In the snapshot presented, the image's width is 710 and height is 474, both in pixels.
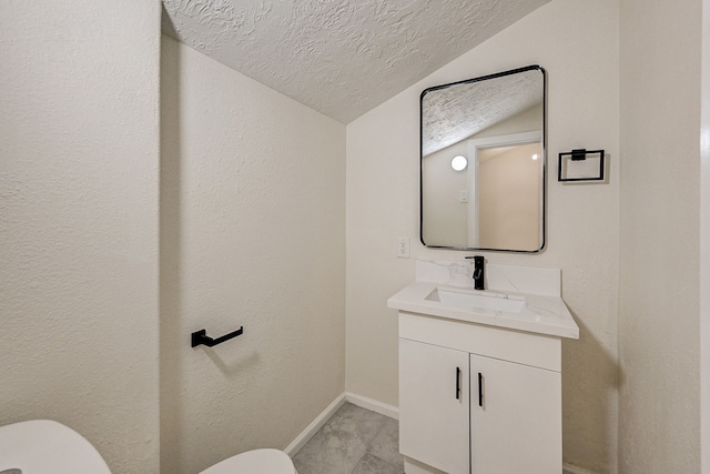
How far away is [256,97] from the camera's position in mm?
1361

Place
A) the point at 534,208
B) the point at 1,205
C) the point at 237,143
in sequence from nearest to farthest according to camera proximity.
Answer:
the point at 1,205 → the point at 237,143 → the point at 534,208

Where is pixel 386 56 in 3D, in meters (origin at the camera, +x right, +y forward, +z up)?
(0.16, 1.50, 0.90)

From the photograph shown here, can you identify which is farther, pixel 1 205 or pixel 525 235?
pixel 525 235

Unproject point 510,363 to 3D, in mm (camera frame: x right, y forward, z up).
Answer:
(628, 1212, -510)

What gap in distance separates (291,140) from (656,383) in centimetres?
174

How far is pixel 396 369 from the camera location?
192cm

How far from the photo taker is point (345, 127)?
2.02 meters

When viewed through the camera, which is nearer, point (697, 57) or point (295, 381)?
point (697, 57)

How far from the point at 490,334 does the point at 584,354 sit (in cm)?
61

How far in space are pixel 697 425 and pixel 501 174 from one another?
1.18 meters

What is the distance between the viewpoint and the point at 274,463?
103 centimetres

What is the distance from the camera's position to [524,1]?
1426mm

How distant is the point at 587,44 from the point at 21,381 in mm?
2343

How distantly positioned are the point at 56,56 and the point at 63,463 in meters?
0.88

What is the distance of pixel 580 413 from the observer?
57.9 inches

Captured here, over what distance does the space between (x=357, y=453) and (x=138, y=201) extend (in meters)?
1.61

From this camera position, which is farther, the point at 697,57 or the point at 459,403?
the point at 459,403

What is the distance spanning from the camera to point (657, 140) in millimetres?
985

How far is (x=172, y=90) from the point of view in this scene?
41.2 inches

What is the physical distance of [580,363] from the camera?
1.46m

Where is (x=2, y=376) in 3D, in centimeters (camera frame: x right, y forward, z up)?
(-77, 65, -30)

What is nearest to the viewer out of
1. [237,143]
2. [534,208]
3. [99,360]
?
[99,360]
